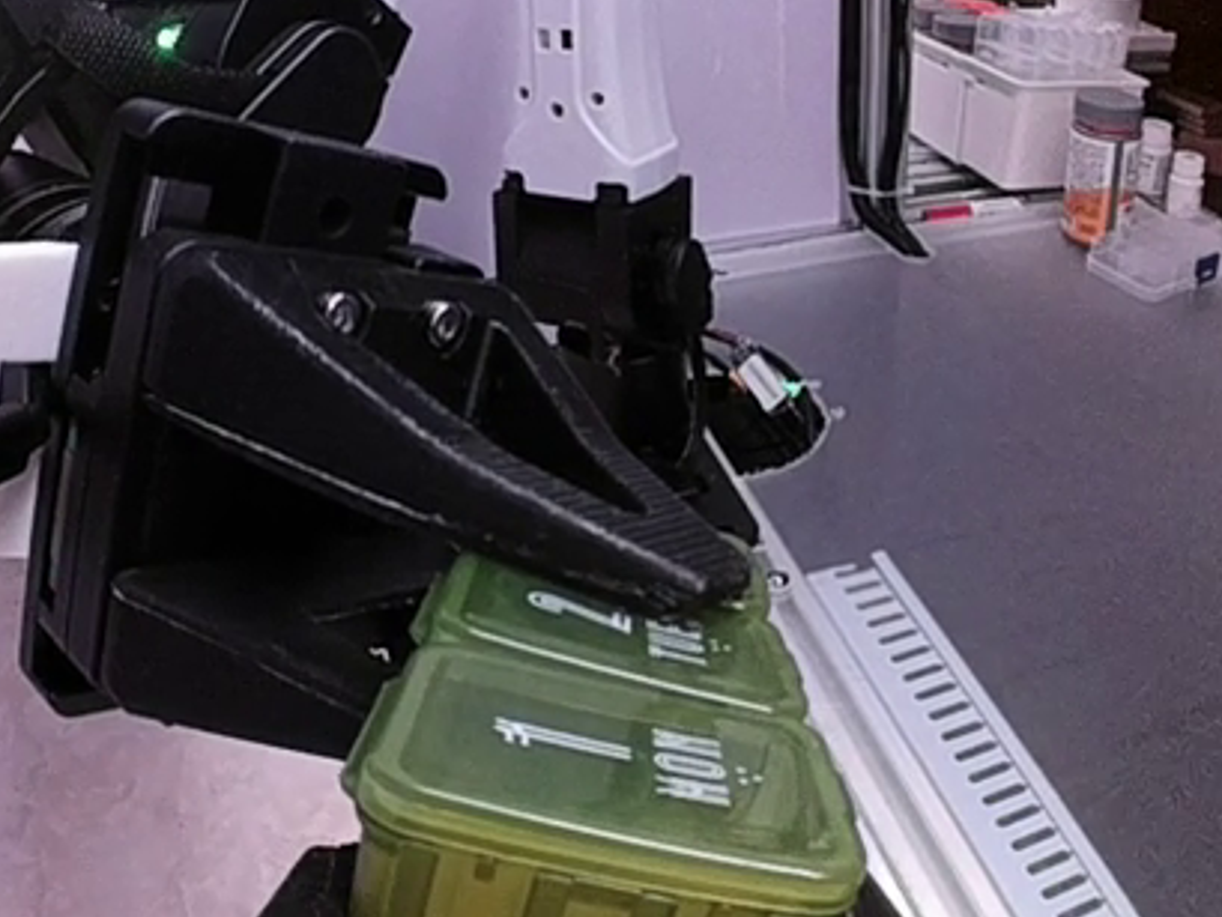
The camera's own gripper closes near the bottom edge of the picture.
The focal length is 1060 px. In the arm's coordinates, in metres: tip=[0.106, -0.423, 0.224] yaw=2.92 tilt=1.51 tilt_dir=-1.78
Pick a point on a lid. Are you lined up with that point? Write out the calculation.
Lid: pixel (491, 754)
Spot straight below the gripper: (572, 891)
Gap right in the picture ≈ -0.005 m
Gap up in the picture ≈ -0.001 m
Picture right, in the arm's axes = (cos(yaw), sin(yaw)) = (cos(2.92), sin(2.92)) = (-0.976, 0.220)
Picture up, in the arm's axes = (-sin(yaw), cos(yaw)) = (-0.220, -0.976)
Move = gap right · picture right + gap up · picture up = -0.005 · (-0.976, 0.220) + (-0.001) · (-0.220, -0.976) = (0.005, 0.000) m
Target = tip + move = (0.106, -0.423) + (0.005, 0.000) = (0.111, -0.423) m
Distance to move = √(0.005² + 0.000²) = 0.005 m
Lined up (within 0.02 m)? 0.005 < 0.02, so yes
